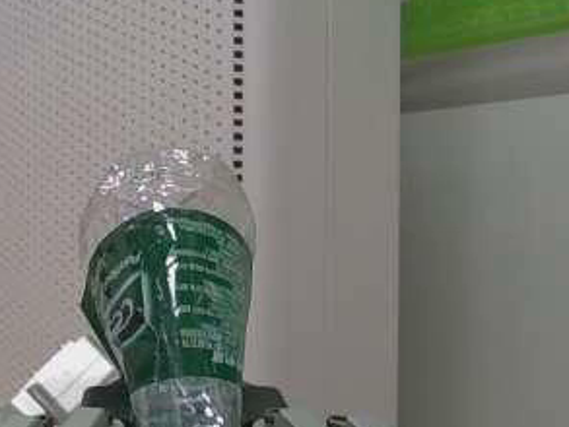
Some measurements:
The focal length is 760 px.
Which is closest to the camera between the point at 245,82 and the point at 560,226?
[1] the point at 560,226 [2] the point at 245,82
2

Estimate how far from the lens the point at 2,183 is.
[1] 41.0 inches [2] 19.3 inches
1

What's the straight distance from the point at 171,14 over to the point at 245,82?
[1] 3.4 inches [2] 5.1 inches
2

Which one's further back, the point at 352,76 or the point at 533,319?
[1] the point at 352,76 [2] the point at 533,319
2

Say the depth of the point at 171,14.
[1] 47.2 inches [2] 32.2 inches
2

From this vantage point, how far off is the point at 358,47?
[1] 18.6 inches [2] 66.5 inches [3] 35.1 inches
3

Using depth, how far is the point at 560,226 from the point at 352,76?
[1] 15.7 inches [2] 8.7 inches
1

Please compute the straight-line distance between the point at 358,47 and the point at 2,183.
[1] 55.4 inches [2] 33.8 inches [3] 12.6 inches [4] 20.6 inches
4

